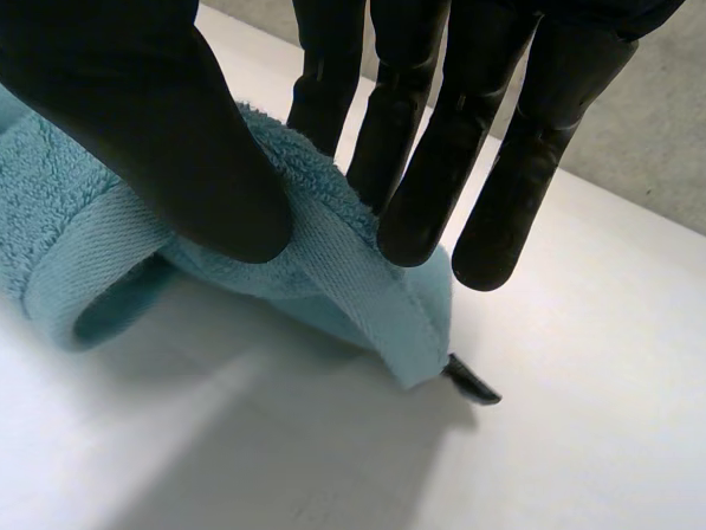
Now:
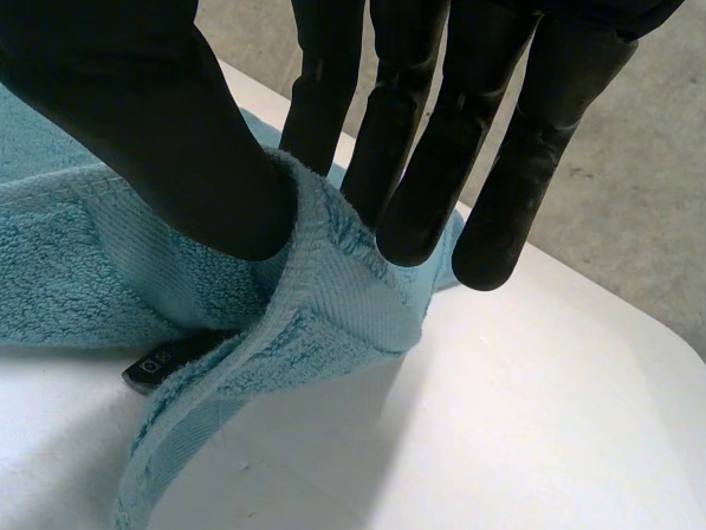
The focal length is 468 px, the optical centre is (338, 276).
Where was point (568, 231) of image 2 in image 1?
[705, 196]
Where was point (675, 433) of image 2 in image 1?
out of view
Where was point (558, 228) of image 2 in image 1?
[693, 194]
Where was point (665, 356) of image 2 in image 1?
out of view
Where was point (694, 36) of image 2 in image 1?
out of view
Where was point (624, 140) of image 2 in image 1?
out of view
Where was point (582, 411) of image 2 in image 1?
out of view
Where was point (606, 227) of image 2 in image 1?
out of view
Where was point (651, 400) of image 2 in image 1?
out of view
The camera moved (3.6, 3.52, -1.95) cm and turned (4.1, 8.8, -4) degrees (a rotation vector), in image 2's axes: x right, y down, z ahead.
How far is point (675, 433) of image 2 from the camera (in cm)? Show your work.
Match in image 1: out of view, so can't triangulate
Estimated depth ≈ 34.7 cm
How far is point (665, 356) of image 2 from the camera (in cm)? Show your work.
Match in image 1: out of view, so can't triangulate
Estimated depth ≈ 48.9 cm
